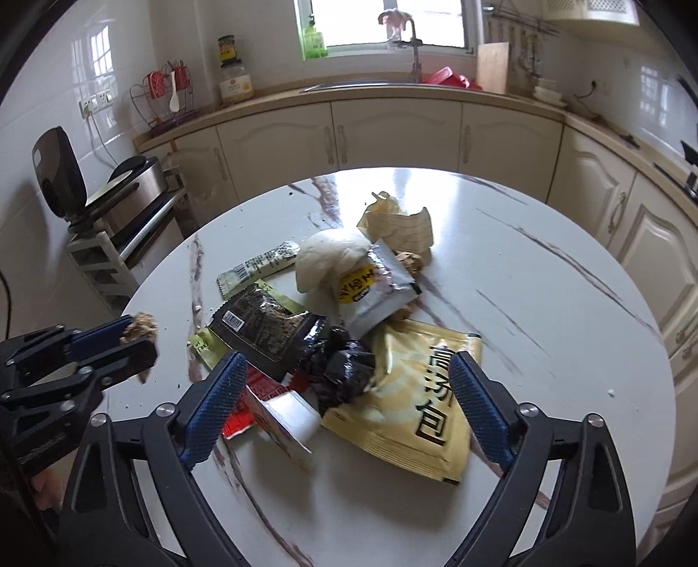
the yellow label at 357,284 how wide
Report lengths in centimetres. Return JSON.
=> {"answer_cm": 2.6}
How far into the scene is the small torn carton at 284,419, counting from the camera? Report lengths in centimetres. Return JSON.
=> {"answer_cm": 11.7}
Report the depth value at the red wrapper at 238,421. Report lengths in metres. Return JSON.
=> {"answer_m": 0.133}
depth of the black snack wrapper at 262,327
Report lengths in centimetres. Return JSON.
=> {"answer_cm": 16.4}
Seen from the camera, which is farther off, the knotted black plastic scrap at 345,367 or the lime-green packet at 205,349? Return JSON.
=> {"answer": "lime-green packet"}
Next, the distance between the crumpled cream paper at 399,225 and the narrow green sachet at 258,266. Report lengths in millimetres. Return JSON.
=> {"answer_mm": 125}
